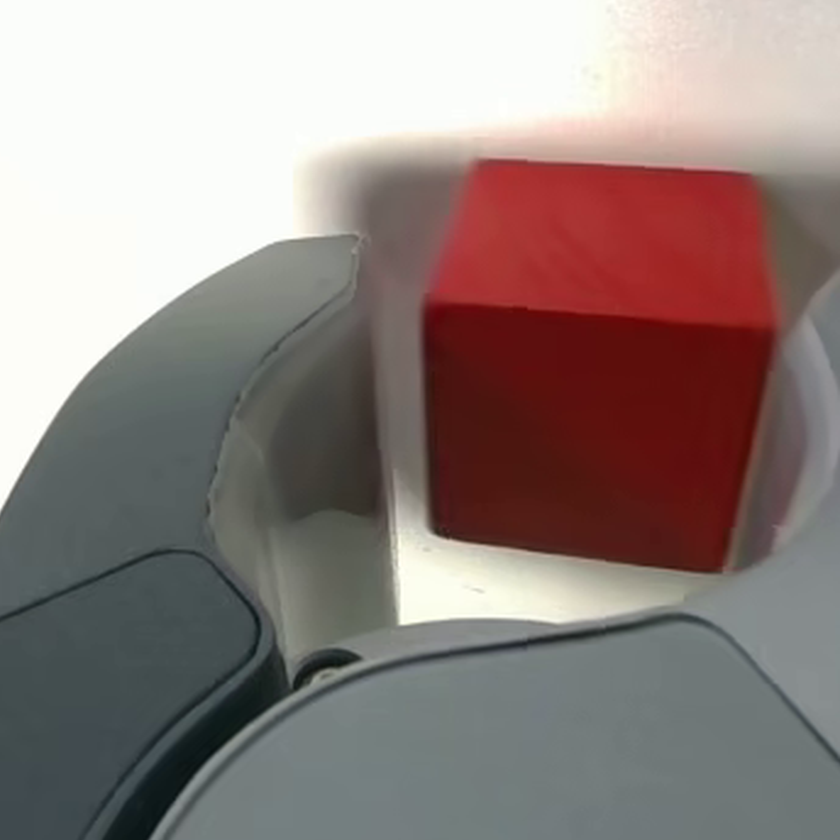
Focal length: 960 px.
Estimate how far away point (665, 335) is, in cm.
10.4
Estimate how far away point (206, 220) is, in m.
0.160
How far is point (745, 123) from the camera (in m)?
0.128
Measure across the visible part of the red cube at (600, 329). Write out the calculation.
Actual span ≈ 5.4 cm
Endpoints: (572, 554), (621, 167)
Span in pixels = √((621 − 572)² + (554 − 167)²) = 390 px
